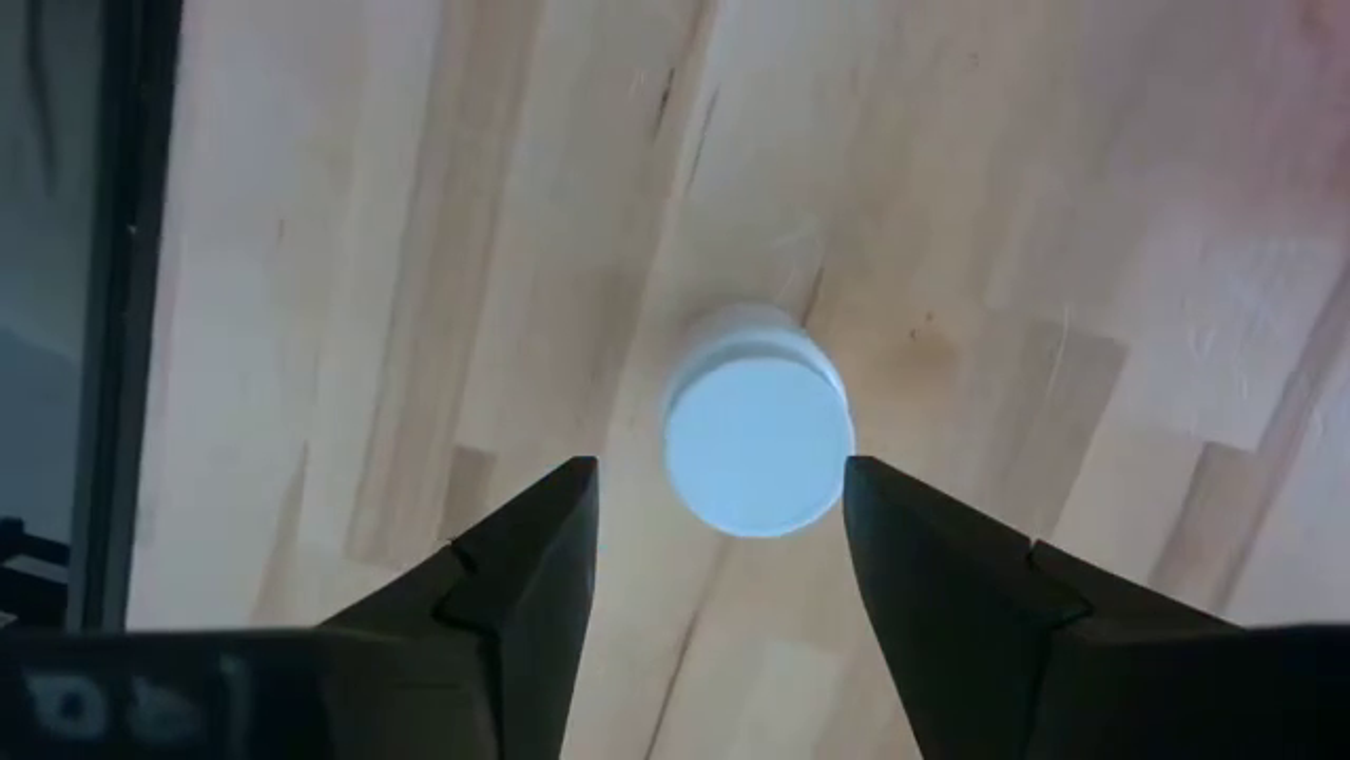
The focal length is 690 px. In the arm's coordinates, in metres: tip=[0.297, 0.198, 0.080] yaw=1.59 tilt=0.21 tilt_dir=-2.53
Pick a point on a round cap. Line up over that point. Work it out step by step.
Round cap: at (756, 419)
Where the gripper would land: (739, 463)
Offset right in the image ≈ 0.003 m
Offset up in the image ≈ 0.009 m
Image right, in the arm's axes = (cos(yaw), sin(yaw)) = (cos(1.59), sin(1.59)) = (-0.019, 1.000)
Image up, in the arm's axes = (-sin(yaw), cos(yaw)) = (-1.000, -0.019)
Move = offset right · image right + offset up · image up = 0.003 · (-0.019, 1.000) + 0.009 · (-1.000, -0.019) = (-0.009, 0.003) m
Target = tip + move = (0.297, 0.198) + (-0.009, 0.003) = (0.288, 0.201) m
Length of the move = √((-0.009)² + 0.003²) = 0.009 m
Lined up to begin with (within 0.02 m)? 0.009 < 0.02, so yes
